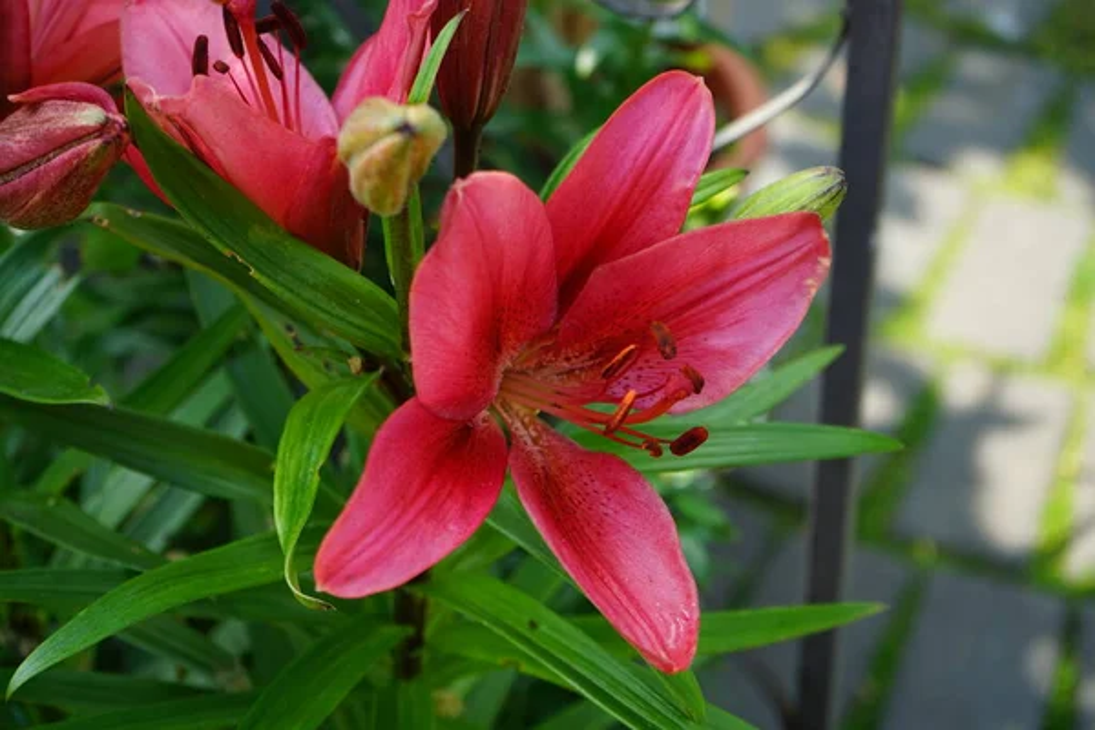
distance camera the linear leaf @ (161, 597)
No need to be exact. 493mm
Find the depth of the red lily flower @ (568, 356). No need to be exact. 501mm
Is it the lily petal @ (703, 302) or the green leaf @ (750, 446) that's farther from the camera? The green leaf
